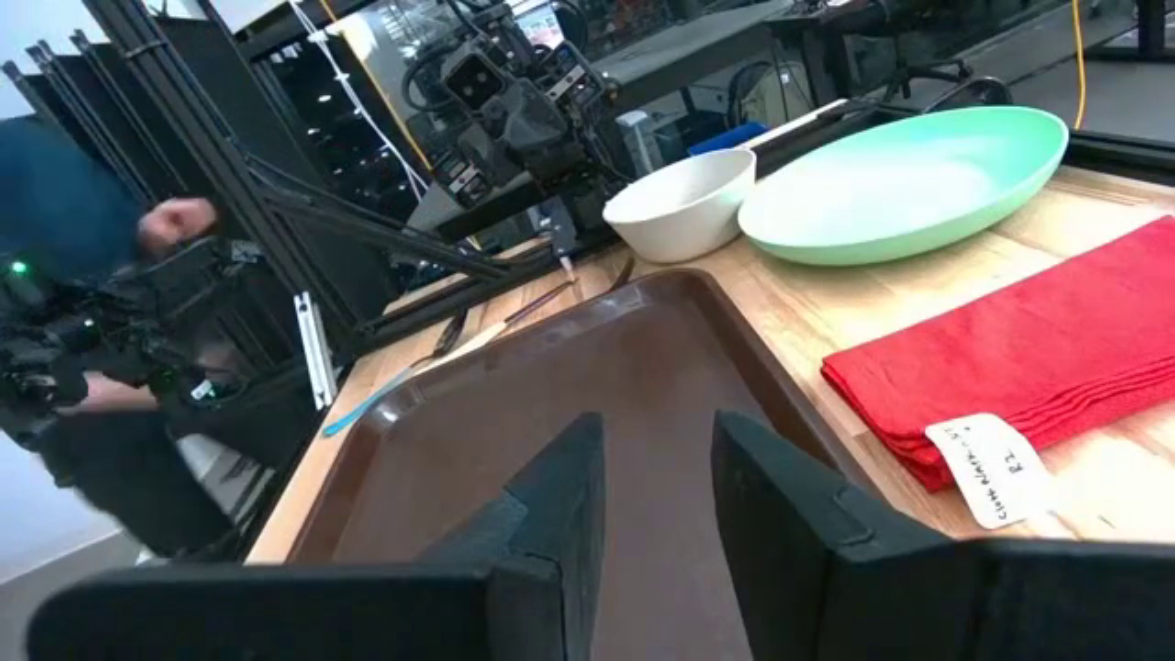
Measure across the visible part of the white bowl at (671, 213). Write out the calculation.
Real span ≈ 13.8 cm
Opposite edges: (623, 238), (753, 179)
Span in pixels = √((753 − 623)² + (238 − 179)²) = 143 px
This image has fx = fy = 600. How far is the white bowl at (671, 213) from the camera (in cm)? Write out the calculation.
Distance from the camera = focal length × real span / span in pixels = 600 × 13.8 / 143 = 57.9 cm
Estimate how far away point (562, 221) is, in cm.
76.3
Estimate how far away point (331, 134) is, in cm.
370.2
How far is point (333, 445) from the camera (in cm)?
58.6
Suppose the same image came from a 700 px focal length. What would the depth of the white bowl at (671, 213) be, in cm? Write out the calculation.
Distance from the camera = focal length × real span / span in pixels = 700 × 13.8 / 143 = 67.6 cm
